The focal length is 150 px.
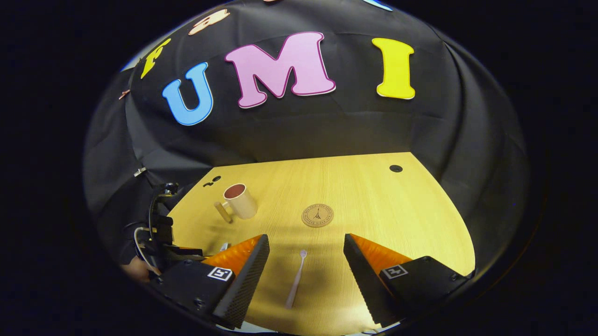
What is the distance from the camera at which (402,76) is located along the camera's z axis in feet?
1.125

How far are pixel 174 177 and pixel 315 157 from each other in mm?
903

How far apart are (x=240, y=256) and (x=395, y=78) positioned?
66.7 cm

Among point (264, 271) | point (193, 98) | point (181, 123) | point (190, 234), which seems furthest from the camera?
point (181, 123)

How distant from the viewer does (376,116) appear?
1.608 feet

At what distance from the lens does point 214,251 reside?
12.75 inches

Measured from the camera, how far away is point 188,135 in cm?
58.9

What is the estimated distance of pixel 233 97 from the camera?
47.0 cm

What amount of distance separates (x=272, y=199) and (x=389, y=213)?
377 mm

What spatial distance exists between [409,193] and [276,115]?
0.565m

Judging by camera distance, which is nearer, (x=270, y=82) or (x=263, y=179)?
(x=270, y=82)

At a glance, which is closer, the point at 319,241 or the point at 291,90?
the point at 319,241

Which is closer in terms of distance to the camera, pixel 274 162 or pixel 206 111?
pixel 206 111

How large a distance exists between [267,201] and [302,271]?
11.56 inches

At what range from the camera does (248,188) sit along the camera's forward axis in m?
0.586

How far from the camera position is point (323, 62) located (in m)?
0.369

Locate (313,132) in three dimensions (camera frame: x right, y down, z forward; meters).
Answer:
(0.053, -0.181, 0.577)

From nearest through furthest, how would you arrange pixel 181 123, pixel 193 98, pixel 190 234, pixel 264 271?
pixel 264 271 < pixel 190 234 < pixel 193 98 < pixel 181 123

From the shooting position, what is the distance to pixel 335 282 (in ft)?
0.734

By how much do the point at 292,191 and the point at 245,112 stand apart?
39.0cm

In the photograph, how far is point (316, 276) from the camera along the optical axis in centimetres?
24.6

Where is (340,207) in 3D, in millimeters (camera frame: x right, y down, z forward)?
(119, 118, 415)

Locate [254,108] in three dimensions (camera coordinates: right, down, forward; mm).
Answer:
(-174, -275, 510)
